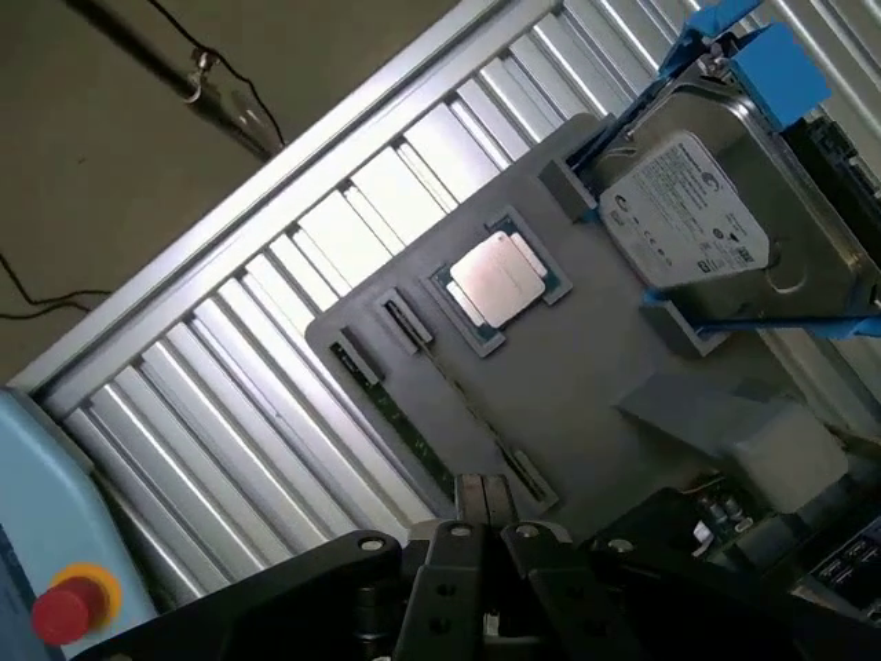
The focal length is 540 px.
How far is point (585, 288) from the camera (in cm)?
30.8
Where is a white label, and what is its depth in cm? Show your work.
Pixel: (675, 212)
Edges: (638, 164), (721, 276)
Apparent size = √((721 - 638)² + (276 - 164)²) = 139 px
Actual size ≈ 5.9 cm
Depth = focal length · actual size / apparent size = 540 · 5.9 / 139 = 22.9 cm
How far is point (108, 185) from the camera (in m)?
1.18
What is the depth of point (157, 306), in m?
0.32
